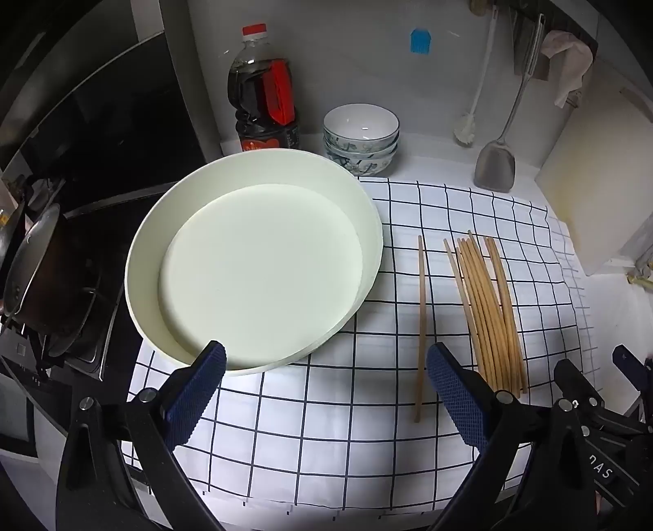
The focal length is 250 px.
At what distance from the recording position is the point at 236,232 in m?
0.305

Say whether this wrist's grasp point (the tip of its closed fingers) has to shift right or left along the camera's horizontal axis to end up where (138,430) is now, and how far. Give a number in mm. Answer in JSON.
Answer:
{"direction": "left", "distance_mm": 53}

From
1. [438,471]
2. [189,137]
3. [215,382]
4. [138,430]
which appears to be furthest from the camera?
[189,137]

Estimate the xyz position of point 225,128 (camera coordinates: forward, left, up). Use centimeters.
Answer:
(39.3, 19.3, 27.5)

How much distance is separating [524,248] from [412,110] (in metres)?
0.307

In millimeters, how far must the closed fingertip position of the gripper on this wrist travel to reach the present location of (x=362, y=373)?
136

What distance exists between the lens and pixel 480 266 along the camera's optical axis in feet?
0.989

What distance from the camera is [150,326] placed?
207mm

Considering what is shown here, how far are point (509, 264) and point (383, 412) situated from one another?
28.1 cm

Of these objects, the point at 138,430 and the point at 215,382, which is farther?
the point at 215,382

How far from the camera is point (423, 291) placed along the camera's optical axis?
28.7 centimetres

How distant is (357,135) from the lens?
34.0 centimetres

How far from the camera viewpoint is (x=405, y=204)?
1.136 ft

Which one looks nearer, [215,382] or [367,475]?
[215,382]

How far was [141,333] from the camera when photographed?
0.584 feet

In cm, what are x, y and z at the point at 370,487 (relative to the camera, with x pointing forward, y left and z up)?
(17.7, -4.3, -21.0)

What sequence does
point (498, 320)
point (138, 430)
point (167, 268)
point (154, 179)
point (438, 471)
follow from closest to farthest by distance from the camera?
point (138, 430)
point (438, 471)
point (498, 320)
point (167, 268)
point (154, 179)

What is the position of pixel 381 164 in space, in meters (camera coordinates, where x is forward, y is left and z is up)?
(0.346, -0.082, 0.163)

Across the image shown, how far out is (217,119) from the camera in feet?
1.227

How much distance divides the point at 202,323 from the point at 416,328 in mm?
238

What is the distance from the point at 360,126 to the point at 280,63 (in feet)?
0.538

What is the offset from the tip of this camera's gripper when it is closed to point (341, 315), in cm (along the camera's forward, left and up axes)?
(12.0, -1.5, -0.8)

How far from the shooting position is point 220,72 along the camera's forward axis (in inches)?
11.43

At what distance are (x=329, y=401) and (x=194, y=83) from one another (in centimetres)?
48.2

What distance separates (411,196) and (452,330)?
202mm

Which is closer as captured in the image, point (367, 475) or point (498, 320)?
point (367, 475)

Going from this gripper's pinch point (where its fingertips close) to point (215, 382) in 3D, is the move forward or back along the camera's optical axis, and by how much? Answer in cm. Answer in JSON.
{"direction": "back", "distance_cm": 4.3}
